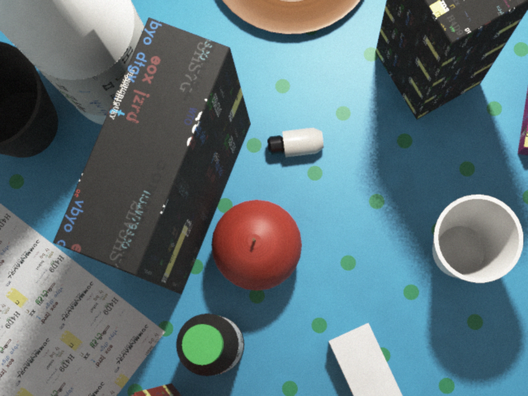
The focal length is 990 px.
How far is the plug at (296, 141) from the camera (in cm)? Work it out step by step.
True size: about 4.7 cm
Opposite edges: (268, 145), (322, 139)
Size in pixels = sqrt((322 - 268)^2 + (145 - 139)^2) = 54 px
Distance from the camera = focal length * true size / size in pixels = 990 * 4.7 / 54 = 86.2 cm
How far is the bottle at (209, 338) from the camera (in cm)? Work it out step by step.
True size: about 4.7 cm
Opposite edges: (209, 313), (209, 375)
Size in pixels = 375 - 313 = 62 px
Distance from the camera = focal length * true size / size in pixels = 990 * 4.7 / 62 = 75.0 cm
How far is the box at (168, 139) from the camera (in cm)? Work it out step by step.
True size: about 16.1 cm
Opposite edges: (117, 268), (209, 40)
Size in pixels = sqrt((209 - 117)^2 + (268 - 40)^2) = 246 px
Distance from the camera = focal length * true size / size in pixels = 990 * 16.1 / 246 = 64.8 cm
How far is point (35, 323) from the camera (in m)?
0.859
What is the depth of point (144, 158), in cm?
64.3
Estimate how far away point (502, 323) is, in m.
0.840
